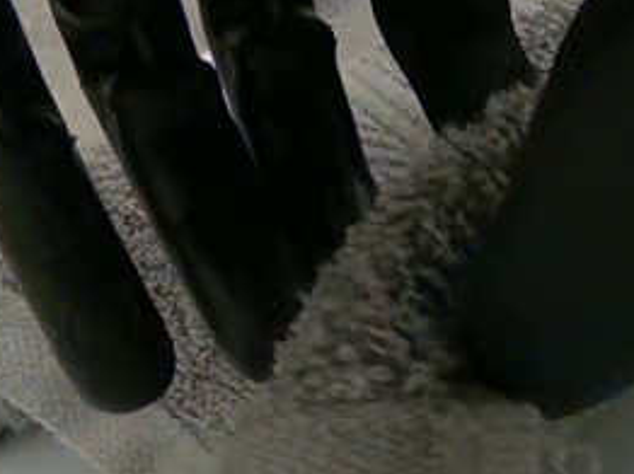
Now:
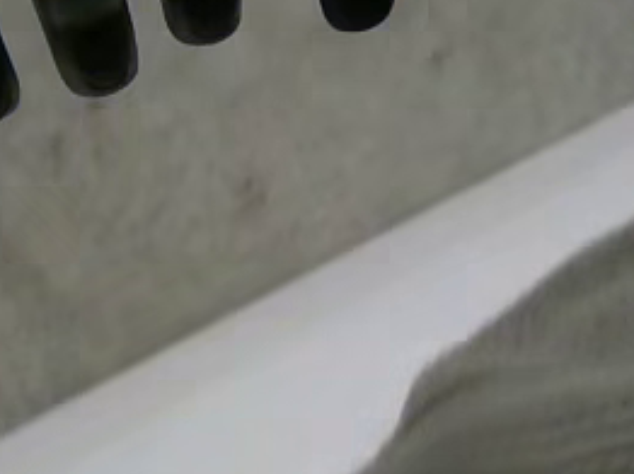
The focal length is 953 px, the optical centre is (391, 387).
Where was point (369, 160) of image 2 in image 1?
out of view
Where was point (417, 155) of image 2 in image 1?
out of view
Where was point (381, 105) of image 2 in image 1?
out of view
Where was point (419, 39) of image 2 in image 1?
out of view
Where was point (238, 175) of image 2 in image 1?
out of view
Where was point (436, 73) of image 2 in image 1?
out of view
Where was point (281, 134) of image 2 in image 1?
out of view
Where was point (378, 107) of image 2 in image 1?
out of view
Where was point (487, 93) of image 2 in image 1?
out of view
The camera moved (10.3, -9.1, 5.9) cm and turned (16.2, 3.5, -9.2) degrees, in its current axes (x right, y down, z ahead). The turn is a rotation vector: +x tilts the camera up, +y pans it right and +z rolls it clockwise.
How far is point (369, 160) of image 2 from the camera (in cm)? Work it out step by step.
Match in image 1: out of view, so can't triangulate
Depth by eye ~ 74.0 cm
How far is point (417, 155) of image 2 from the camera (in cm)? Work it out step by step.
Match in image 1: out of view, so can't triangulate
Depth by eye ~ 76.6 cm
